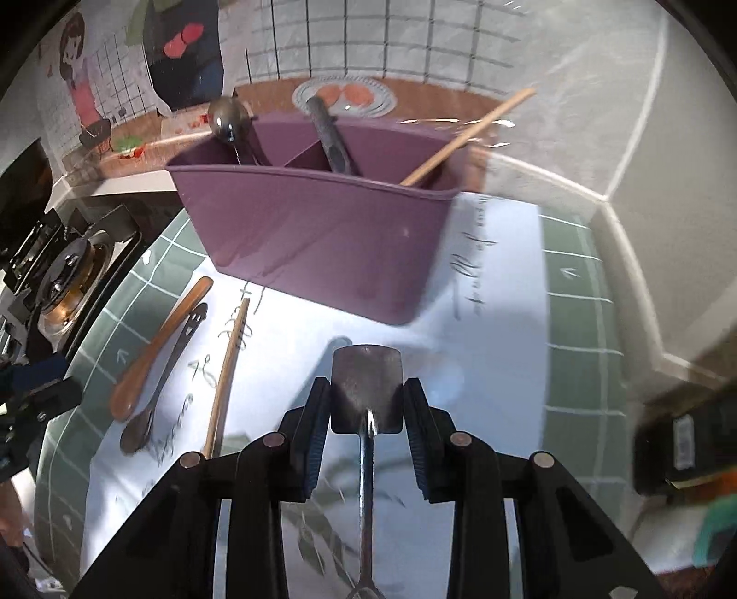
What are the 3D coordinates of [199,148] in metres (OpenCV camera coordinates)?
(-0.125, -0.122, 0.157)

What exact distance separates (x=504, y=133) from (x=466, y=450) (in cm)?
28.8

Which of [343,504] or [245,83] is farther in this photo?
[245,83]

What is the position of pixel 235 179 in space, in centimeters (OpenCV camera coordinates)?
(-7.2, -7.2, 12.9)

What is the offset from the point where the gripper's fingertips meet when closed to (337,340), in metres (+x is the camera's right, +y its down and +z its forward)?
(-0.021, -0.018, 0.061)

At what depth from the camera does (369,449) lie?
11.2 centimetres

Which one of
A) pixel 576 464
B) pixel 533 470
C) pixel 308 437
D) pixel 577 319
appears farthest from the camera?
pixel 577 319

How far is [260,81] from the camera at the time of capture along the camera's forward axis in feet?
0.761

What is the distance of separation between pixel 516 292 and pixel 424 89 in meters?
0.213

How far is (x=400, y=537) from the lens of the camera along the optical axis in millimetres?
122

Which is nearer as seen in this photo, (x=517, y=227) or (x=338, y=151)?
(x=338, y=151)

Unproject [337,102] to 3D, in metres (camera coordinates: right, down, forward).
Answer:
(-0.033, -0.228, 0.245)

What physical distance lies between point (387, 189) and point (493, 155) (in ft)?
0.691

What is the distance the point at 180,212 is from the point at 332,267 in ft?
0.712

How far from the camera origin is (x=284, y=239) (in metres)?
0.158

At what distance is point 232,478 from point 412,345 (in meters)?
0.144

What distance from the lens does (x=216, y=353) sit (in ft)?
0.605

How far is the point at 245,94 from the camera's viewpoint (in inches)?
9.77

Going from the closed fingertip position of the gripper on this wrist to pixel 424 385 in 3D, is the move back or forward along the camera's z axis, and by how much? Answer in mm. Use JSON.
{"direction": "forward", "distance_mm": 44}

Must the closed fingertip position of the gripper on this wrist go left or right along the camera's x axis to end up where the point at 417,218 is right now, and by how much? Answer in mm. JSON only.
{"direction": "right", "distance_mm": 21}

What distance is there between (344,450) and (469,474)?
10.7 cm

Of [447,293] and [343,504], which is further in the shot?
[447,293]

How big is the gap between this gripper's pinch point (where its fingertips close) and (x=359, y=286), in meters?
0.068

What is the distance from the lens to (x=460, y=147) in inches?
5.61

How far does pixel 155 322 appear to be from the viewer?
0.640 feet

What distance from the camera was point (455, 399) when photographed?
16.8 centimetres

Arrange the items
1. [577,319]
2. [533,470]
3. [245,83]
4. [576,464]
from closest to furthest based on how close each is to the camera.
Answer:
1. [533,470]
2. [576,464]
3. [577,319]
4. [245,83]
